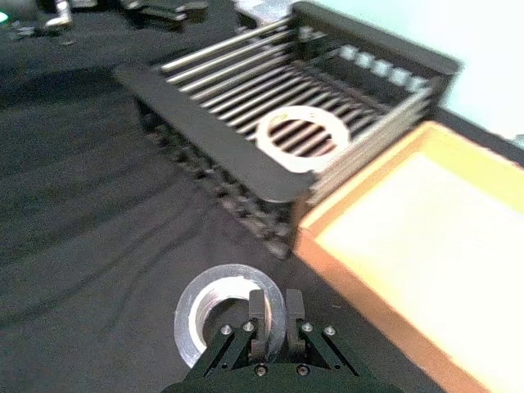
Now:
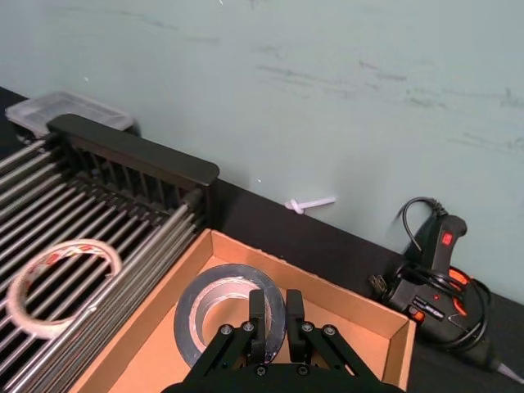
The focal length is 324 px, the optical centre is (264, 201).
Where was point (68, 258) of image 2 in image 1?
[294, 121]
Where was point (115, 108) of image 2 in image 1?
hidden
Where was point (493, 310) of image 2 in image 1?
out of view
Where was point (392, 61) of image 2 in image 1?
out of view
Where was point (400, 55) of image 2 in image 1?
out of view
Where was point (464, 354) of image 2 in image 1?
out of view
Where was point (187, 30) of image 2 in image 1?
out of view
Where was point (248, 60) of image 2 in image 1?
out of view
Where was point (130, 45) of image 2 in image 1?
out of view
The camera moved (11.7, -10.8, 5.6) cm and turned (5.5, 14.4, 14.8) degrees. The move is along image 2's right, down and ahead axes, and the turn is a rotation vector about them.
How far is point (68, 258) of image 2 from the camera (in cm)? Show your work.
In image 1: (294, 121)
Lens distortion: small
Without the rotation = (294, 121) rotated by (-5.5, -14.4, -14.8) degrees = (196, 158)
Disparity in x = 196 - 68 = 128 px
Pixels from centre = 196 - 264 = -68 px
Depth = (focal length * move right - pixels from centre * move ahead) / disparity = (324 * 11.7 - (-68) * 5.6) / 128 = (3790.8 - (-380.8)) / 128 = 4171.6 / 128 = 32.6 cm
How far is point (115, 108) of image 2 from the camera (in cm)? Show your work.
In image 1: hidden, so can't triangulate
Depth ~ 47.0 cm
